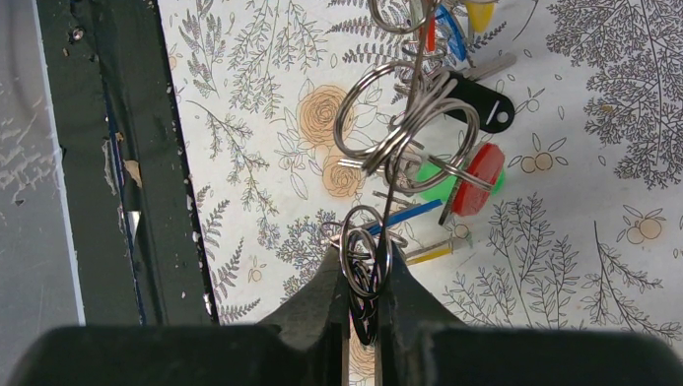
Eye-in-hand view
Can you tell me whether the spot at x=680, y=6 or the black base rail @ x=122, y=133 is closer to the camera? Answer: spot at x=680, y=6
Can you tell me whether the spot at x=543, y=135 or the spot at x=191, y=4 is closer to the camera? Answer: spot at x=543, y=135
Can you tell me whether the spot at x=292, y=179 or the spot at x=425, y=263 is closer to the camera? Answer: spot at x=425, y=263
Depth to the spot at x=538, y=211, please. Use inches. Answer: 8.9
